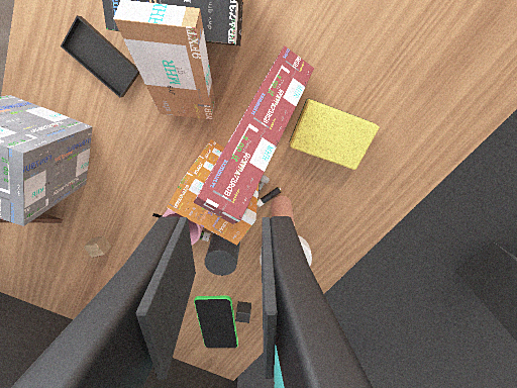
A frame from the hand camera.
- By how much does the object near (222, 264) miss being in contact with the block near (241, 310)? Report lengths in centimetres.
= 12.4
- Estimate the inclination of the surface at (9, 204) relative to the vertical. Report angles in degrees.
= 90
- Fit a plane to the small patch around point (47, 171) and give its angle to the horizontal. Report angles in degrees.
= 90
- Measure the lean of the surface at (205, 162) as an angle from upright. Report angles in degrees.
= 0
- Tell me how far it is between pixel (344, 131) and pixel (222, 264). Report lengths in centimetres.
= 26.3
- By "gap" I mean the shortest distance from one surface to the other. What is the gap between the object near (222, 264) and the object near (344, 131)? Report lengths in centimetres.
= 17.9
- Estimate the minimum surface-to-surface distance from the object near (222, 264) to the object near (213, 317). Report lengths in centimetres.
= 10.8
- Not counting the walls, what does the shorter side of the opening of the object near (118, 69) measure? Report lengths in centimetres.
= 4.1
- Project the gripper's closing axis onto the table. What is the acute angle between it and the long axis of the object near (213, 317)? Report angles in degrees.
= 86
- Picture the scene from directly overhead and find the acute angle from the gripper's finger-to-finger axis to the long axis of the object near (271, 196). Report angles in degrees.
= 39
